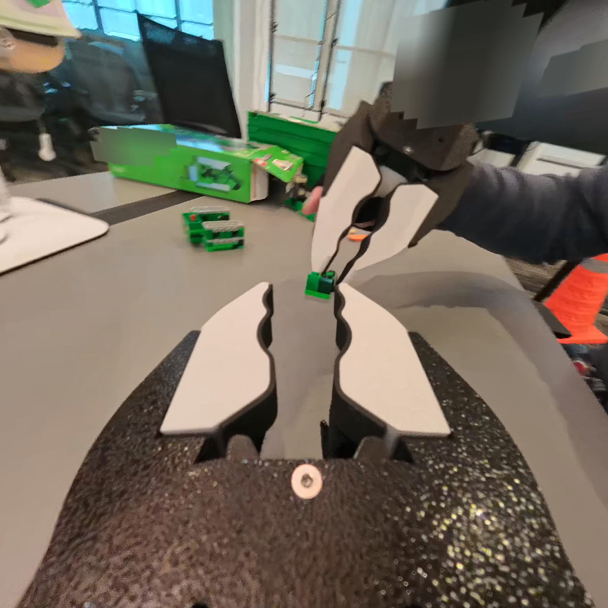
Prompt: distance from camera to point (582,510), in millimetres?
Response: 158

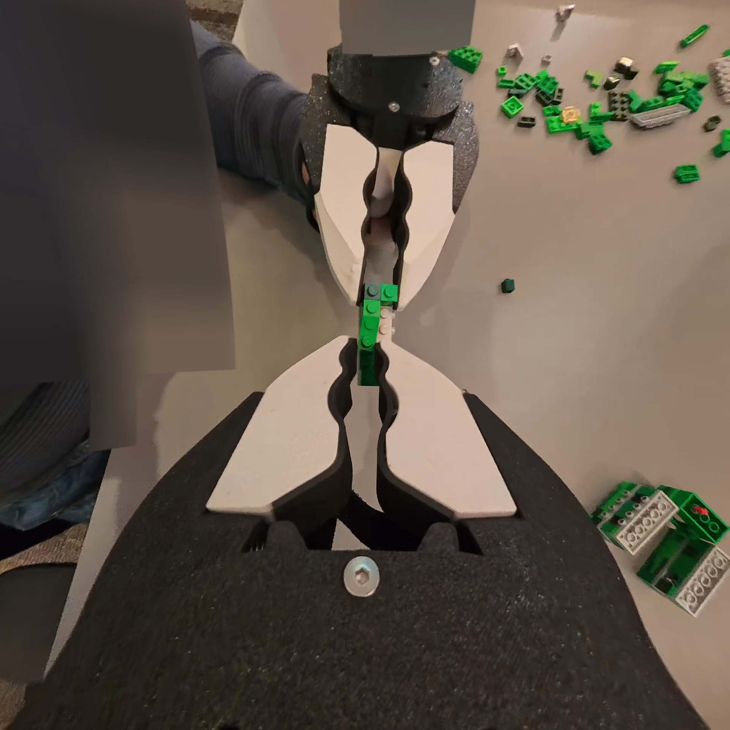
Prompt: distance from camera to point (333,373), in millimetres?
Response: 102

